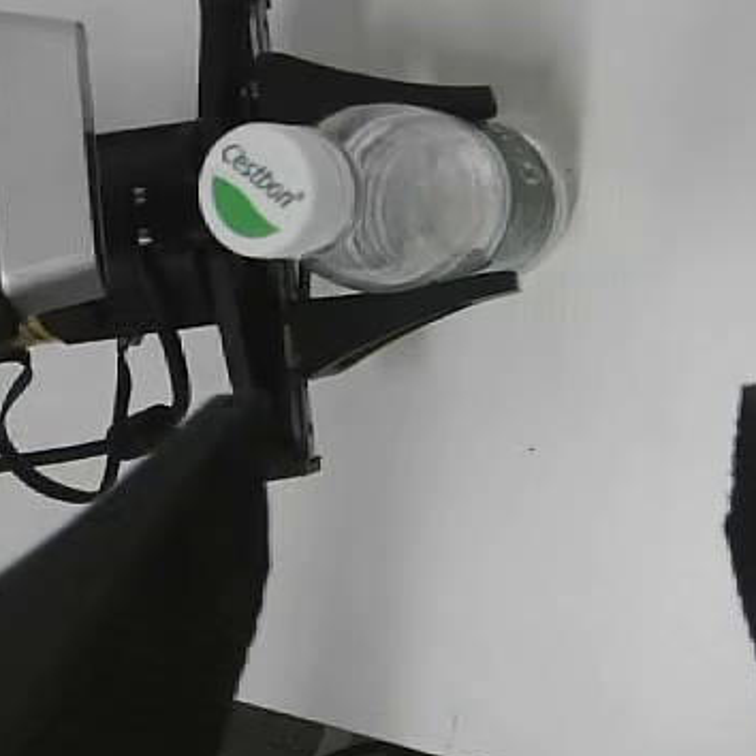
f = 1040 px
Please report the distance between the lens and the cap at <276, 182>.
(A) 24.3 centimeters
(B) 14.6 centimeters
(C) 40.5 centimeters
A
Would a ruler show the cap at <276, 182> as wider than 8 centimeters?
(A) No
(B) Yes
A
